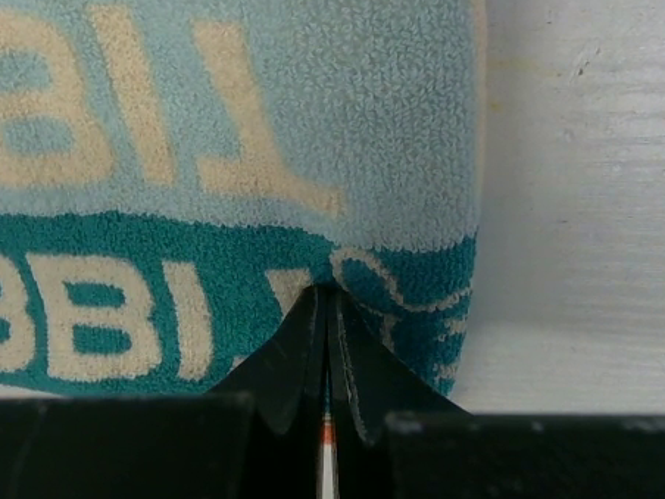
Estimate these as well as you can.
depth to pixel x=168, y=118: 12.3 cm
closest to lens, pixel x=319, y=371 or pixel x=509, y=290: pixel x=319, y=371
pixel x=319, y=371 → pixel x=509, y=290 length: 6.4 cm
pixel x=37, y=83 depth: 12.6 cm
